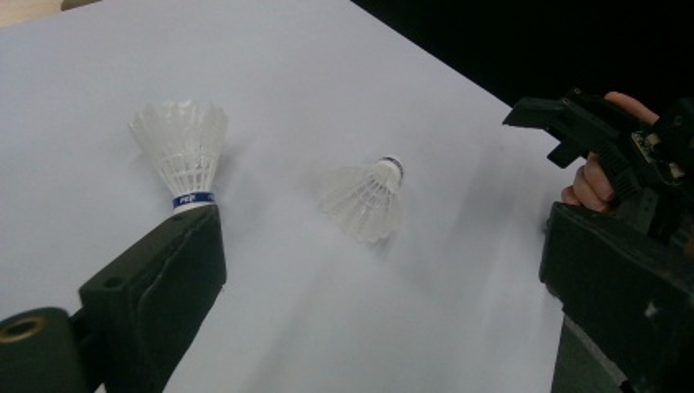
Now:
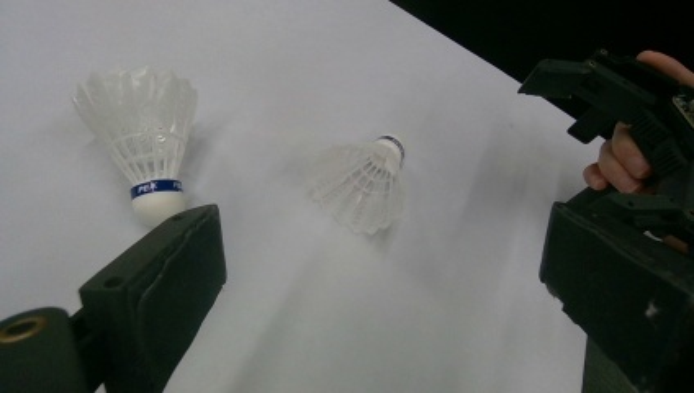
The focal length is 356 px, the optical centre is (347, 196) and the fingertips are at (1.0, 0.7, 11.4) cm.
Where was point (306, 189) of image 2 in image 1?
[317, 201]
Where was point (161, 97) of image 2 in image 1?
[200, 123]
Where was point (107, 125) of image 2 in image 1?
[157, 146]
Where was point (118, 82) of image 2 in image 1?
[168, 111]
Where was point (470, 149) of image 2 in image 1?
[463, 169]
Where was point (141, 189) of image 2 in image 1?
[182, 200]
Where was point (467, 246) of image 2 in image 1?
[457, 255]
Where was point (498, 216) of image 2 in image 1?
[486, 230]
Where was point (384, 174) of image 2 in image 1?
[385, 191]
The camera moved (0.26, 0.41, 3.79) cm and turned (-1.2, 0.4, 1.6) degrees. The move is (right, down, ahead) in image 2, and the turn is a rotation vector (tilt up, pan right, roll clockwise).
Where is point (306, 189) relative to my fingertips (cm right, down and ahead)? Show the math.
In image 1: (317, 201)
Lens distortion: small
Corrected for the turn = (317, 201) rotated by (1.2, -0.4, -1.6) degrees = (315, 194)
Disparity in x = 315 − 306 = 9 px, too small to triangulate
Depth ≈ 24.6 cm
Right of the camera = (x − centre x) × depth ÷ focal length = (306 − 347) × 24.6 ÷ 356 = -2.8 cm
Down from the camera = (y − centre y) × depth ÷ focal length = (189 − 196) × 24.6 ÷ 356 = -0.5 cm
Offset = (right, down, depth) − fingertips = (-2.8, -0.5, 24.6) − (1.0, 0.7, 11.4) = (-3.8, -1.2, 13.2) cm
Between the fingers? no
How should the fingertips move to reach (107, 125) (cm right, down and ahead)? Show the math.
In image 1: (157, 146)
Lens distortion: small
Corrected for the turn = (157, 146) rotated by (1.2, -0.4, -1.6) degrees = (152, 144)
Disparity in x = 152 − 107 = 45 px
Pixels from centre = 152 − 347 = -195 px
Depth = (focal length × move right − pixels from centre × move ahead) ÷ disparity = (356 × 0.26 − (-195) × 3.79) ÷ 45 = (92.56 − (-739.05)) ÷ 45 = 831.61 ÷ 45 = 18.5 cm
Right of the camera = (x − centre x) × depth ÷ focal length = (107 − 347) × 18.5 ÷ 356 = -12.5 cm
Down from the camera = (y − centre y) × depth ÷ focal length = (125 − 196) × 18.5 ÷ 356 = -3.7 cm
Offset = (right, down, depth) − fingertips = (-12.5, -3.7, 18.5) − (1.0, 0.7, 11.4) = (-13.5, -4.4, 7.1) cm
Between the fingers? no
